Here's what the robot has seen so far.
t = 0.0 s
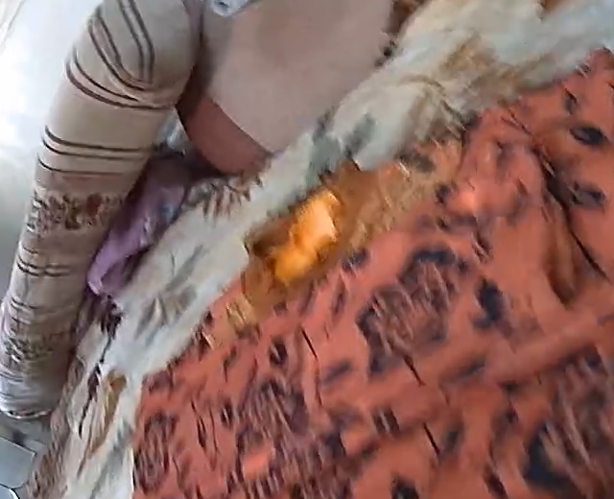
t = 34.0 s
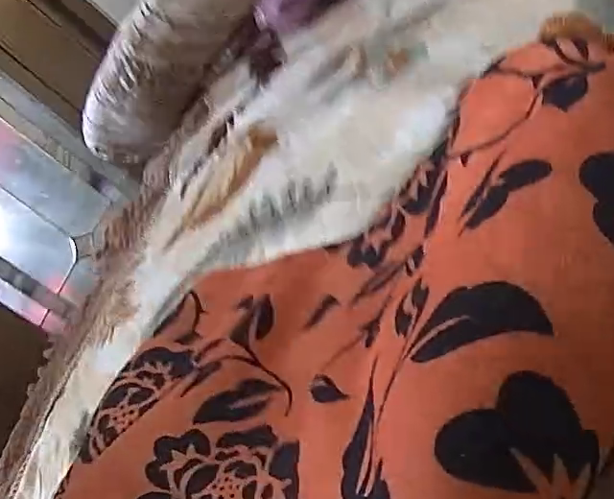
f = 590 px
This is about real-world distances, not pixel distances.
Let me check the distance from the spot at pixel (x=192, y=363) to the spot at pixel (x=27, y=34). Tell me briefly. Roughly 108.4 cm in a straight line.
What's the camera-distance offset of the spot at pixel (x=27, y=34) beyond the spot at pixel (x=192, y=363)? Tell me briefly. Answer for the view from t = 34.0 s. 79.3 cm behind.
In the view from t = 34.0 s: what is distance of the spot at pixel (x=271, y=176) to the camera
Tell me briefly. About 47.8 cm.
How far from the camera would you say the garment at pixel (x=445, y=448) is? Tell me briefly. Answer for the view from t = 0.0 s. About 24.5 cm.
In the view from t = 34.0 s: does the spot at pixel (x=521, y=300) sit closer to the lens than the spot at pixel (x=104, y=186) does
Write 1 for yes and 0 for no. 1
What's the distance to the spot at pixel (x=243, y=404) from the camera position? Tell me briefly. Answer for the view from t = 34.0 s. Roughly 24.2 cm.
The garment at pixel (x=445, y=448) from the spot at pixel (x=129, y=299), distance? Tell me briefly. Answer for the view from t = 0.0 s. My estimate is 67.2 cm.
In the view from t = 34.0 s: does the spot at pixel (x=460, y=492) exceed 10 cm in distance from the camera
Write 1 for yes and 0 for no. 0
